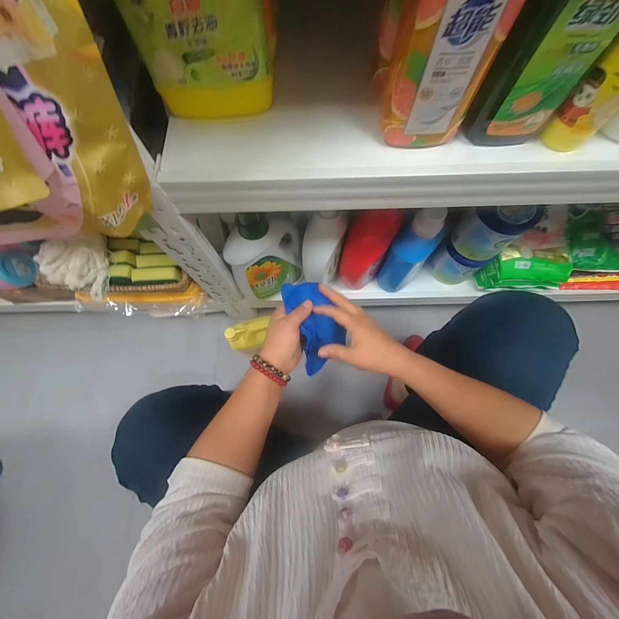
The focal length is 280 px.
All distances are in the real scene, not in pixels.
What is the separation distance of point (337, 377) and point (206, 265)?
51.5 cm

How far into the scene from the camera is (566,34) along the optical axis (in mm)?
243

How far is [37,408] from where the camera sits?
2.833 ft

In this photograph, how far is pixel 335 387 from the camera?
2.805ft

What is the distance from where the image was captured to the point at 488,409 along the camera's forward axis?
34.1 centimetres

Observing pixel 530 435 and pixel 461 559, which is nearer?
pixel 461 559

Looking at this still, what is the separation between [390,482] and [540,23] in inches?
17.58

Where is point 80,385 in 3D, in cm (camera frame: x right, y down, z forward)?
(-73.2, 24.1, 88.5)

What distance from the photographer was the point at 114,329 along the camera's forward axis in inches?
36.24

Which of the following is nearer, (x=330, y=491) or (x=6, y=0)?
(x=6, y=0)

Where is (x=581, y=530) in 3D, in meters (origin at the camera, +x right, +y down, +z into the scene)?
(0.174, 0.141, 0.177)

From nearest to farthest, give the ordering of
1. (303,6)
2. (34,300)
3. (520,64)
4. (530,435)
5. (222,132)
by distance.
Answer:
(520,64) < (530,435) < (222,132) < (303,6) < (34,300)

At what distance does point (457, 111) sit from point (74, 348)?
1.169 metres

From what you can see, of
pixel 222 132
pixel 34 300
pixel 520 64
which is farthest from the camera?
pixel 34 300

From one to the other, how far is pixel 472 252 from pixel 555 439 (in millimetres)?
420

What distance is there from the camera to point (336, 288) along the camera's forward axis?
78.2 centimetres

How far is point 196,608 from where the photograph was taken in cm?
19.0

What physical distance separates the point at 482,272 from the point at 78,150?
82.2 cm

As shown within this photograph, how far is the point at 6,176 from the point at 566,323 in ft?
2.193

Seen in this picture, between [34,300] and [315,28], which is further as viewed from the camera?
[34,300]

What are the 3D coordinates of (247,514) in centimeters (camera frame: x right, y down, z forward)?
(-6.2, 20.8, 28.1)

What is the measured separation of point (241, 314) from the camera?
851 mm

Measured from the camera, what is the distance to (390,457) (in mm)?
295
